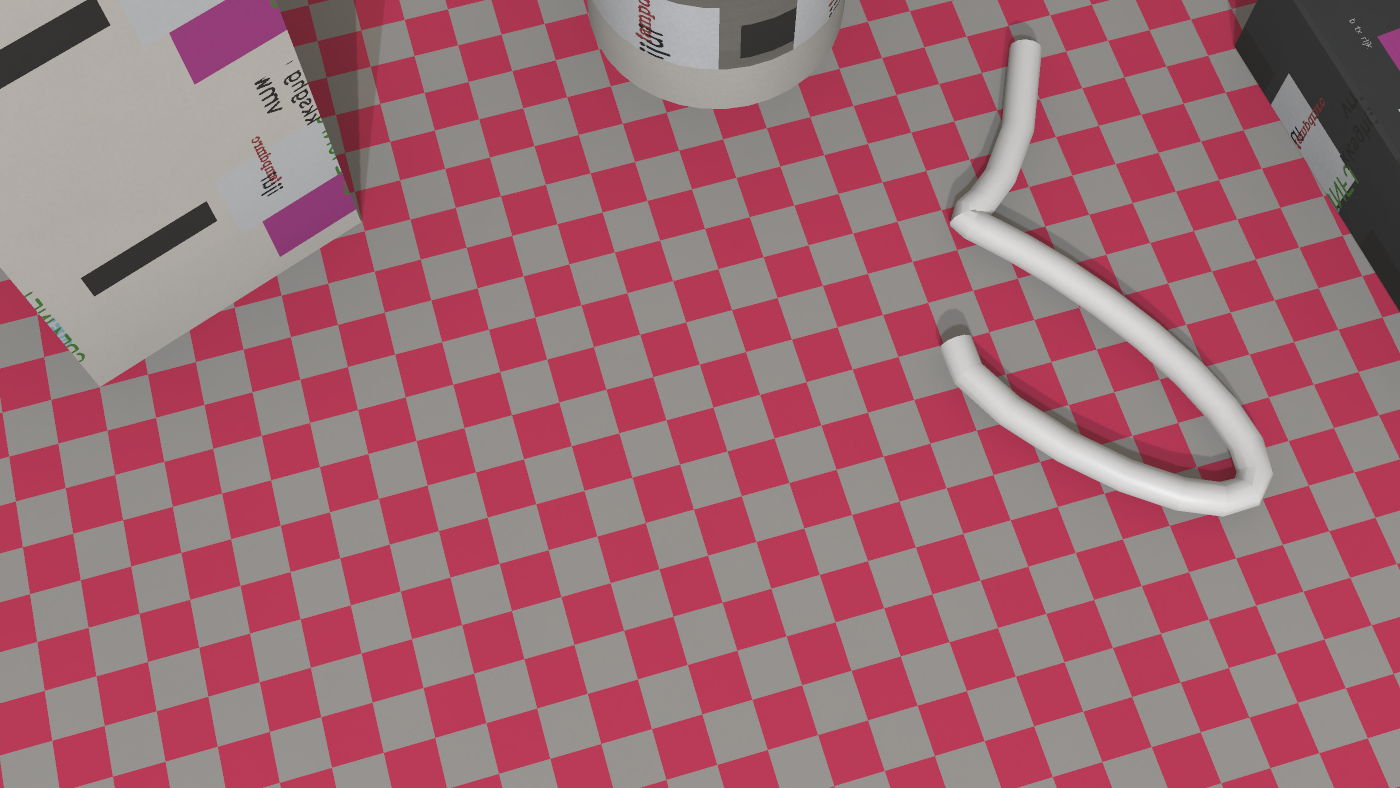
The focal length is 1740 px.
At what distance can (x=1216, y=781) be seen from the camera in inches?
12.18

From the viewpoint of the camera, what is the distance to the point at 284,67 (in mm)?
296

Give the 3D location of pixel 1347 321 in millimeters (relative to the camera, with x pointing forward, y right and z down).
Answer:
(343, 128, -14)

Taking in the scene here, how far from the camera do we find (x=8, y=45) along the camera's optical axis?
0.825 feet

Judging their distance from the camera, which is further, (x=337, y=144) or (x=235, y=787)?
(x=337, y=144)

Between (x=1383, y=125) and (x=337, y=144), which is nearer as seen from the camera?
(x=1383, y=125)

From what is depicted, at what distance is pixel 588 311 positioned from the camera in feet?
1.130

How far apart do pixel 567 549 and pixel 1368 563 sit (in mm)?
149

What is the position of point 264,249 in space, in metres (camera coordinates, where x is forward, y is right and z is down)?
(0.336, -0.084, -0.028)

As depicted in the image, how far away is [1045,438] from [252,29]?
160mm

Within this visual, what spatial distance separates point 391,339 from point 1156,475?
5.86 inches

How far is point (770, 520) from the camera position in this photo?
32.8cm

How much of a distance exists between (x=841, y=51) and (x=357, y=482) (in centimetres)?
13.5

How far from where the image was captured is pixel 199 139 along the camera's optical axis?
297 millimetres

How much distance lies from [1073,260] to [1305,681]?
9.2cm

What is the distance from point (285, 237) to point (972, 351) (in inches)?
5.29

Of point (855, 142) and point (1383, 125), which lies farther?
point (855, 142)

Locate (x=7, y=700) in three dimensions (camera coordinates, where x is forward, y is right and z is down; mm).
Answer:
(315, -125, 55)

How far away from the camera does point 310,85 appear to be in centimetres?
36.4

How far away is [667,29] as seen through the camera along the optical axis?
13.32 inches

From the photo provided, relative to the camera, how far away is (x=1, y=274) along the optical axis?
1.141 ft
